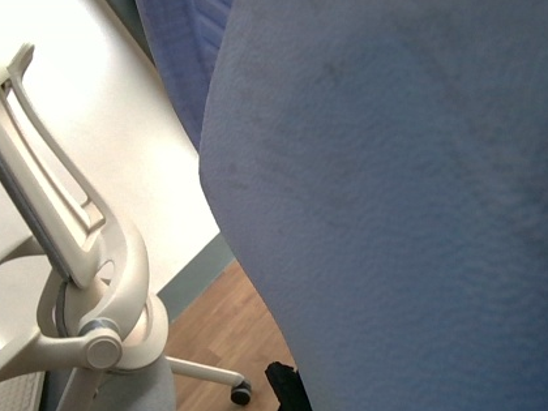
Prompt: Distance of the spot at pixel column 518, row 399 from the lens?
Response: 0.094 m

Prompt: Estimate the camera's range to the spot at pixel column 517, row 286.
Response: 0.099 m

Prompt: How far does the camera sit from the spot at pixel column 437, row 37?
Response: 0.113 m

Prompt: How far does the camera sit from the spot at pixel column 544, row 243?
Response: 0.101 m

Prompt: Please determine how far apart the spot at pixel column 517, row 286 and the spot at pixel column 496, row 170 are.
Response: 0.024 m

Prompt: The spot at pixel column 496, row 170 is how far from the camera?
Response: 0.107 m

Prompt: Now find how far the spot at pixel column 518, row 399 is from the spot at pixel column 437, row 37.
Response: 0.076 m

